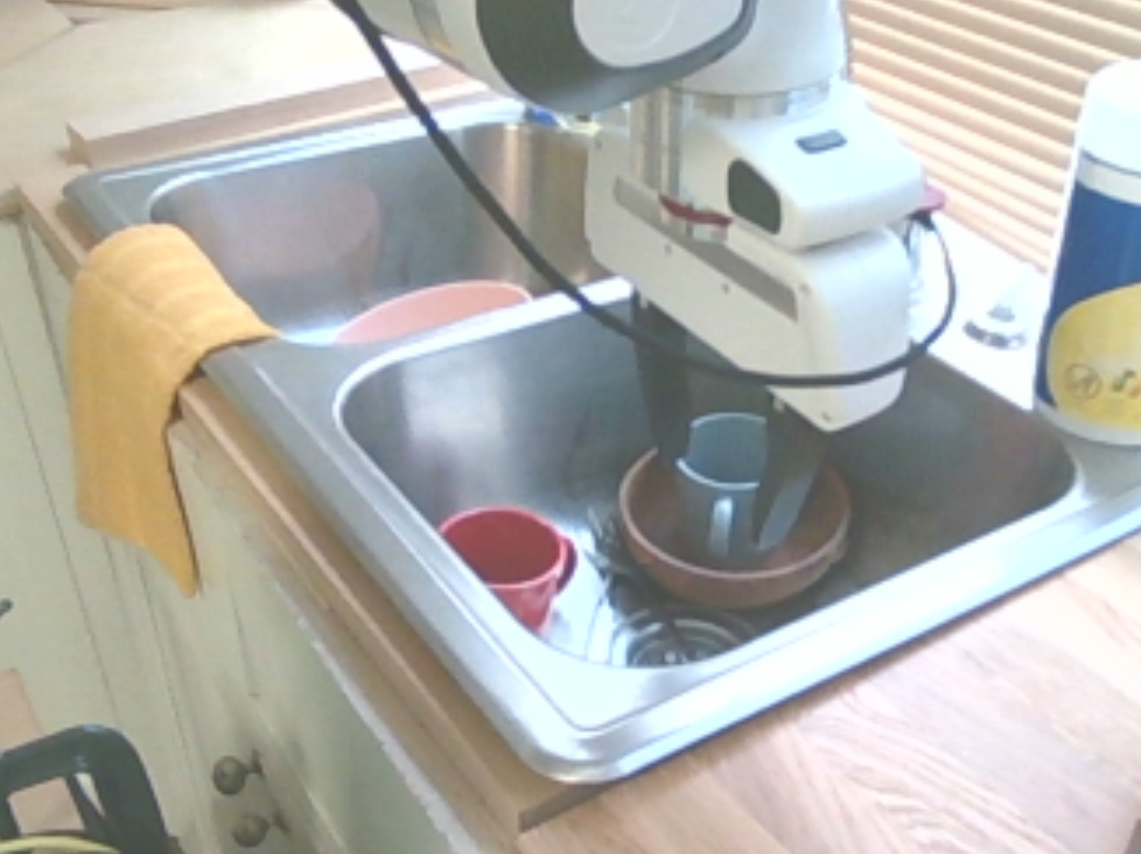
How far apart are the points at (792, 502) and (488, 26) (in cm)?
27.4
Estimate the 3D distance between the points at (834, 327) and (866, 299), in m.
0.017
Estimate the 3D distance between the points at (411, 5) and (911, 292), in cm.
21.6
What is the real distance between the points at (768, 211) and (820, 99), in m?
0.054
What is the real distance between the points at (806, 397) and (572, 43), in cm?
18.2
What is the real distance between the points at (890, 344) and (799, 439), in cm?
7.6
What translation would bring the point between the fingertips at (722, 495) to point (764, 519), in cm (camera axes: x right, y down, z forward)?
1.6, 1.2, -4.8
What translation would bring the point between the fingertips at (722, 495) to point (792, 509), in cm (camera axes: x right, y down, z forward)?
2.9, 0.8, -4.6
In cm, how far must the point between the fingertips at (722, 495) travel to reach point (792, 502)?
5.8
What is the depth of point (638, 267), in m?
0.647
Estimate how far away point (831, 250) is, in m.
0.523
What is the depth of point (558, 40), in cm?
44.4
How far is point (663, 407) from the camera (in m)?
0.690
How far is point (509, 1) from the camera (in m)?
0.437
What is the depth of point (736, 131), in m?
0.525
